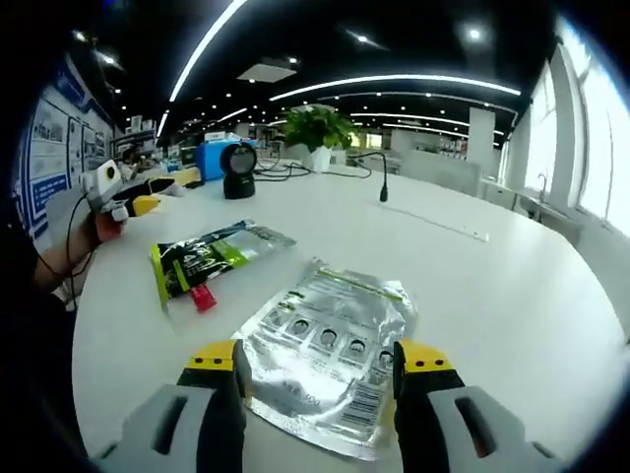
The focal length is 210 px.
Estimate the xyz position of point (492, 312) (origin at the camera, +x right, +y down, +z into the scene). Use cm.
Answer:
(16.8, 7.0, 15.4)

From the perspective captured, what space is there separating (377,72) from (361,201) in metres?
4.216

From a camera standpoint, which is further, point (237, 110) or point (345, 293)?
point (237, 110)

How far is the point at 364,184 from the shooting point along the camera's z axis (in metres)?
0.658

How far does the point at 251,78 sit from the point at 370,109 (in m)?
3.326

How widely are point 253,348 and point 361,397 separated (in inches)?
3.03

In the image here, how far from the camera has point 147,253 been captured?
0.717ft

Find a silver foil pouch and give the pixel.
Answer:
[325,339]

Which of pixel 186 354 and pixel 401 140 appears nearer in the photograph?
pixel 186 354

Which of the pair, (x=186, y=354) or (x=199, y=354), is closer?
(x=199, y=354)

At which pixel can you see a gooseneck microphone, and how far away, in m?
[384,195], 0.466 m

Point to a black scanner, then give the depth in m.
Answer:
[238, 169], 0.431 m

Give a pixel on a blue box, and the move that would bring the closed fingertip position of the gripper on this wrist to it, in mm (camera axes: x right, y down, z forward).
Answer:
(211,156), offset (-439, -378, 509)

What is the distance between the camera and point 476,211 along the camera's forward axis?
509 mm

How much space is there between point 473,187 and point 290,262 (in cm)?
97.3

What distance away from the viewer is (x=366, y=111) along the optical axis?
4.994m

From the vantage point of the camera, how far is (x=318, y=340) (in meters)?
0.132

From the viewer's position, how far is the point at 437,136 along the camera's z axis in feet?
15.121

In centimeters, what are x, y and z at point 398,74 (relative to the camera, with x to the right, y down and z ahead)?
(134.4, -319.8, 280.5)

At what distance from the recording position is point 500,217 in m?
0.493

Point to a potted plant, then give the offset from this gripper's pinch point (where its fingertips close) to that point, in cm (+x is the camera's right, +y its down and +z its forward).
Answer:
(315, 126), offset (-6.0, -54.8, 65.4)

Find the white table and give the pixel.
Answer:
(511, 297)

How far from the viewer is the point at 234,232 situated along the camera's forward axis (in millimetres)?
256
